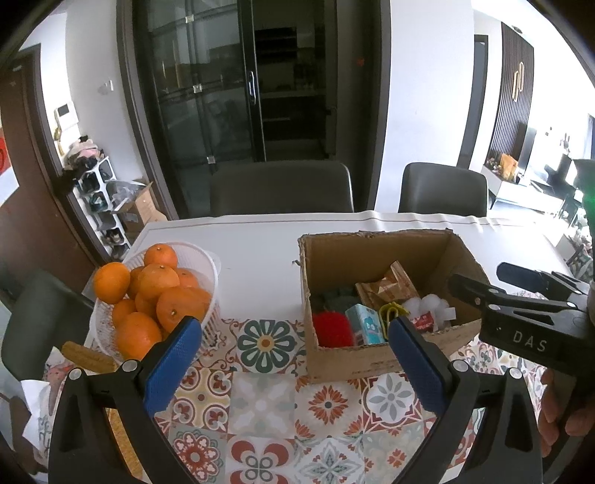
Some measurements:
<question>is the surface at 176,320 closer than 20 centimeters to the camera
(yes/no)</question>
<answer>No</answer>
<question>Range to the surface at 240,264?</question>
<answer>46.0 centimeters</answer>
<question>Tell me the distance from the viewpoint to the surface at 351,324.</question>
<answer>28.2 centimeters</answer>
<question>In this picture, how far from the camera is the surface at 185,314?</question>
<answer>25.8 centimeters</answer>
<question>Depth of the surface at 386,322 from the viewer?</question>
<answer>30.6 centimeters</answer>
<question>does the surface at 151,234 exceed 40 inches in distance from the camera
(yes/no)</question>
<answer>No</answer>
